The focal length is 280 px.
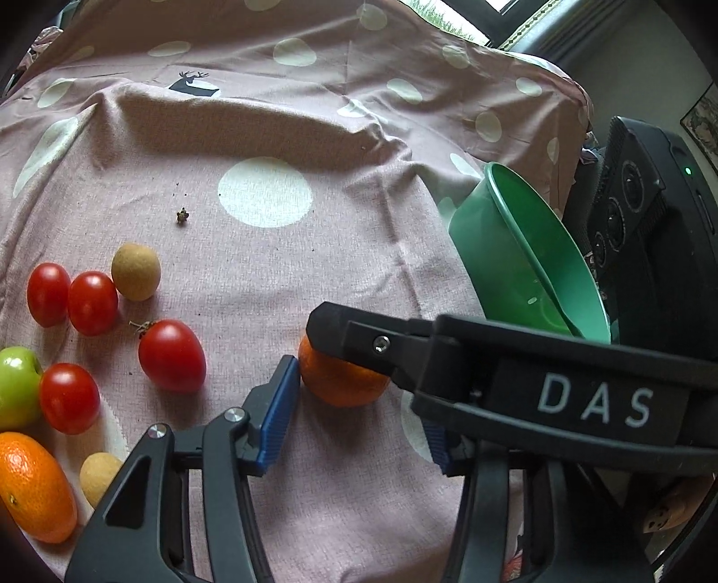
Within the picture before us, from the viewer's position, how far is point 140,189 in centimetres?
12.2

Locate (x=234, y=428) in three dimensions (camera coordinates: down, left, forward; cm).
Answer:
(4.0, 3.7, 6.9)

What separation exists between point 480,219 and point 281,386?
0.164 metres

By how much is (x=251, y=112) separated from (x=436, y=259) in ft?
0.571

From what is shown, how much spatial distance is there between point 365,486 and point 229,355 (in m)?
0.088

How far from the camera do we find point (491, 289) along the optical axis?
0.167 metres

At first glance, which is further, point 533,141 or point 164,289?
point 533,141

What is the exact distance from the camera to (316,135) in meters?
0.192

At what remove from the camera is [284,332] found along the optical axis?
0.131m

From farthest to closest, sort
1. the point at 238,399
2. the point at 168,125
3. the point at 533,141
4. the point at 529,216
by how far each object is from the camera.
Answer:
1. the point at 533,141
2. the point at 529,216
3. the point at 168,125
4. the point at 238,399

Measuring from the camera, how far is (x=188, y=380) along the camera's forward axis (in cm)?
8.5

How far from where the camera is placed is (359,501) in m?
0.100

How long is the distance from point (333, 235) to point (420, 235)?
6.0 centimetres

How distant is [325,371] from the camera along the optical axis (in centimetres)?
10.1

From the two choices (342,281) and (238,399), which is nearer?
(238,399)

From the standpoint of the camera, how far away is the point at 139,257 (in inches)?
3.50

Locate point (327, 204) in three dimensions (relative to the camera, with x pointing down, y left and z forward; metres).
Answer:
(-0.064, 0.024, 0.190)
